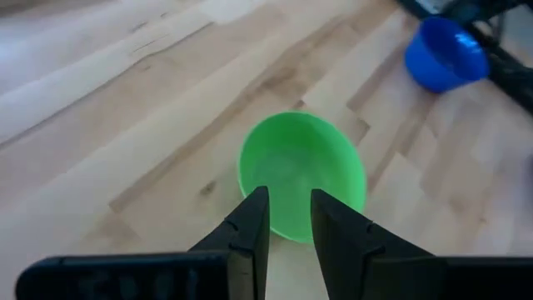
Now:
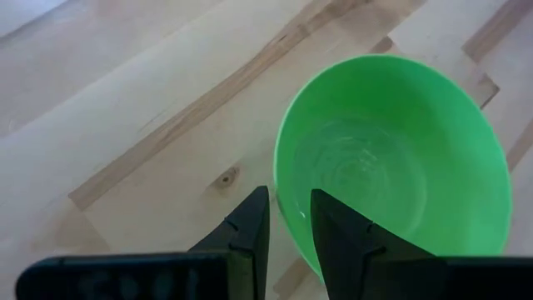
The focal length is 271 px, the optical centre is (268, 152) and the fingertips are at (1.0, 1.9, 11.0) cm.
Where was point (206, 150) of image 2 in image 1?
[195, 172]
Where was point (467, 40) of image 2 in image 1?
[348, 99]
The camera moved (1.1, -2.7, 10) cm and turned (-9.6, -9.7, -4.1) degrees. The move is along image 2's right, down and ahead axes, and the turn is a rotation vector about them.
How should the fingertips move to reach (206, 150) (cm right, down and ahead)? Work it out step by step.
Same point in image 1: (195, 172)
Lens distortion: small
Without the rotation = (195, 172) rotated by (9.6, 9.7, 4.1) degrees = (243, 123)
Shift in x = 243 - 206 = 37 px
Pixels from centre = 243 - 268 = -25 px
Depth = (focal length * move right - pixels from centre * move ahead) / shift = (271 * 1.1 - (-25) * 10) / 37 = (298.1 - (-250)) / 37 = 548.1 / 37 = 14.8 cm
Right of the camera = (x - centre x) * depth / focal length = (206 - 268) * 14.8 / 271 = -3.4 cm
Down from the camera = (y - centre y) * depth / focal length = (150 - 152) * 14.8 / 271 = -0.1 cm
Offset = (right, down, depth) - fingertips = (-3.4, -0.1, 14.8) - (1.0, 1.9, 11.0) = (-4.4, -2.0, 3.8) cm
Between the fingers? no
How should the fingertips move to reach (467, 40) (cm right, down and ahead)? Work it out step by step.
Same point in image 1: (348, 99)
Lens distortion: small
Without the rotation = (348, 99) rotated by (9.6, 9.7, 4.1) degrees = (413, 52)
Shift in x = 413 - 467 = -54 px
Pixels from centre = 413 - 268 = 145 px
Depth = (focal length * move right - pixels from centre * move ahead) / shift = (271 * 1.1 - 145 * 10) / (-54) = (298.1 - 1450) / (-54) = -1151.9 / (-54) = 21.3 cm
Right of the camera ≈ 15.9 cm
Down from the camera ≈ -8.9 cm
Offset = (right, down, depth) - fingertips = (15.9, -8.9, 21.3) - (1.0, 1.9, 11.0) = (14.9, -10.8, 10.3) cm
Between the fingers? no
